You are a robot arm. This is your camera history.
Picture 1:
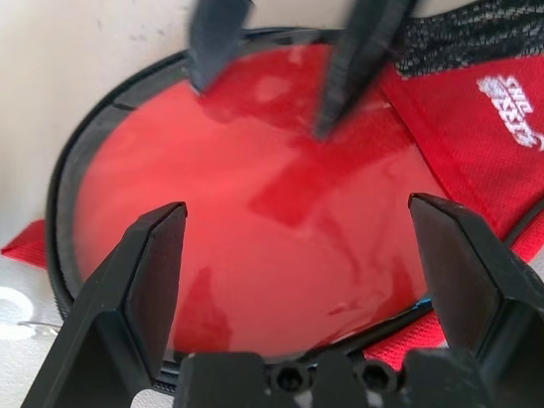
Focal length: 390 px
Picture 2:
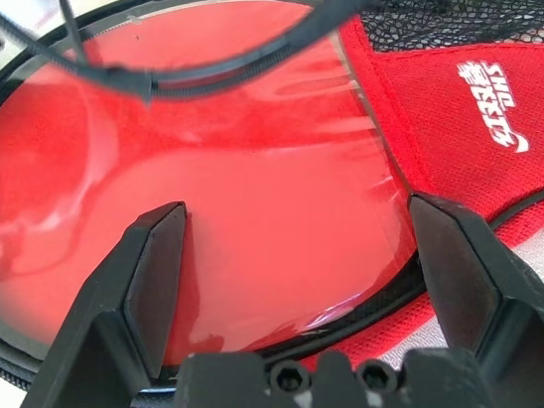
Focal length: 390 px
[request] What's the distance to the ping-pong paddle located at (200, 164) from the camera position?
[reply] about 5.6 inches
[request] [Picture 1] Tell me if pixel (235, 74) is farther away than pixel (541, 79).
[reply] yes
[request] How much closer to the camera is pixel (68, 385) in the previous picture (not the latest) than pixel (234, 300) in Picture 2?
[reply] 2.2 inches
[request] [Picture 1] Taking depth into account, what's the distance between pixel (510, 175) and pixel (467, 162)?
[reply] about 0.7 inches
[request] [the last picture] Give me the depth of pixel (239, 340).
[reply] about 4.5 inches
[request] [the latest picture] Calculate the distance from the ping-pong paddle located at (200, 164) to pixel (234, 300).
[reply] about 2.0 inches
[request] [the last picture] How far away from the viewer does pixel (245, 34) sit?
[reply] about 6.7 inches
